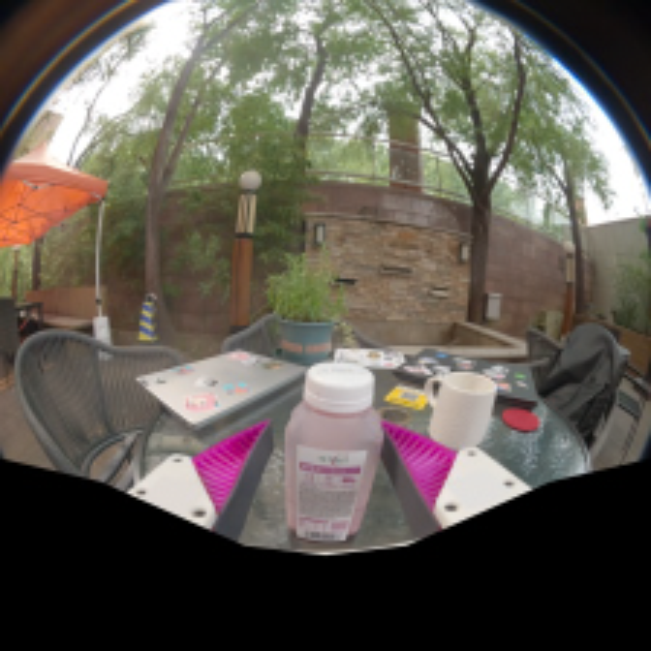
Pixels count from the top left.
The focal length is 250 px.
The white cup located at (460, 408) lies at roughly 32.5 centimetres from the camera.
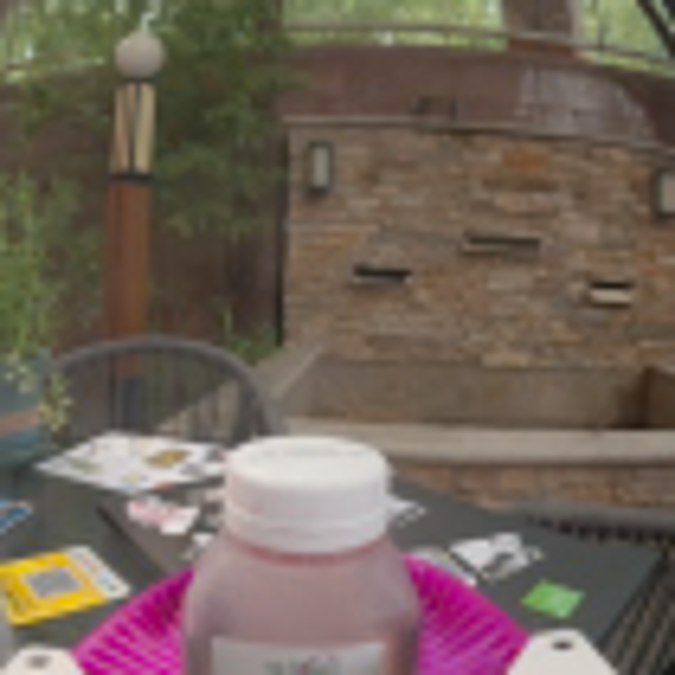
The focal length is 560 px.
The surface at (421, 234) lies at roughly 311.2 centimetres from the camera.
